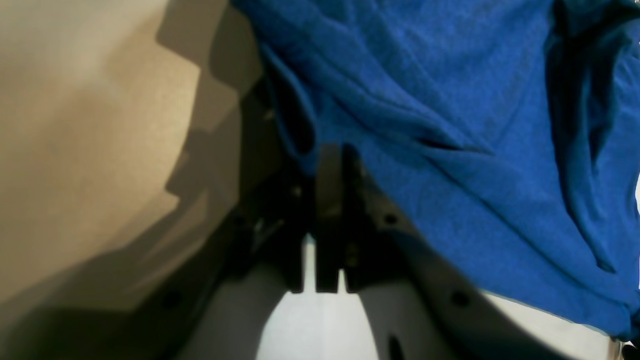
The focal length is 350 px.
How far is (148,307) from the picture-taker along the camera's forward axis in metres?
0.061

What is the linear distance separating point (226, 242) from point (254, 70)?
0.074 m

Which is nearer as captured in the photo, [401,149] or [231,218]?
[231,218]

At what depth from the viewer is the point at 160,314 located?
0.197 feet

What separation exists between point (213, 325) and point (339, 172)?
0.057 m

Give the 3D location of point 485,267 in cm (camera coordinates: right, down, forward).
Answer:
(9.8, 5.1, 20.4)

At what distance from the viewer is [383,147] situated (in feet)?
0.514

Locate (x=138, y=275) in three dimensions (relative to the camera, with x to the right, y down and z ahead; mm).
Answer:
(-57, 30, 108)

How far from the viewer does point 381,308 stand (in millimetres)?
84

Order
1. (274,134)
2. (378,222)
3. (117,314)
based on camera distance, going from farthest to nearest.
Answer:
(274,134), (117,314), (378,222)

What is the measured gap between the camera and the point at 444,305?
0.203ft

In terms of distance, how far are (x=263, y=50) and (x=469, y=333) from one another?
10.9cm

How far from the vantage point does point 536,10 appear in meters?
0.239

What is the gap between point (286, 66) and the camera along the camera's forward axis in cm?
12.8

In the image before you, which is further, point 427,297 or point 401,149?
point 401,149

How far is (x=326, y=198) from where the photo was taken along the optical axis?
100mm

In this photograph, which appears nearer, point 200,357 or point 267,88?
point 200,357

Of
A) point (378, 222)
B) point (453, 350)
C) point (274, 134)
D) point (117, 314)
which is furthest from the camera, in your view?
point (274, 134)

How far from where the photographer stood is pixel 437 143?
16.8 cm

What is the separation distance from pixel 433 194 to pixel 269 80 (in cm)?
9.9

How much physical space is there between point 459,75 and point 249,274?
6.56 inches

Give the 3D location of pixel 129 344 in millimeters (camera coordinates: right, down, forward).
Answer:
(-30, 26, 54)

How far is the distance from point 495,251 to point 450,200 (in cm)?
5.4
